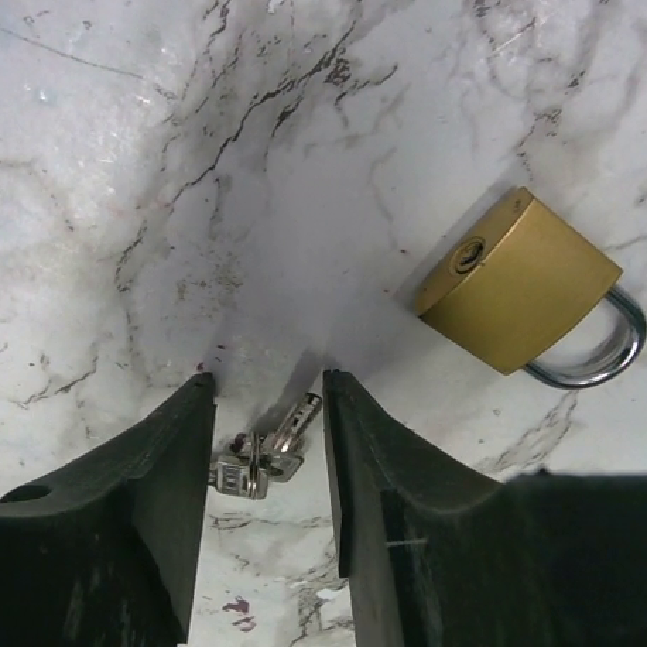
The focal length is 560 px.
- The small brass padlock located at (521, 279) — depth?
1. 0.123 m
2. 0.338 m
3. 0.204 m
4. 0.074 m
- 1
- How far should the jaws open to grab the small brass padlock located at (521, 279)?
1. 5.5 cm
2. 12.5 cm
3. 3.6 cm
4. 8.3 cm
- 3
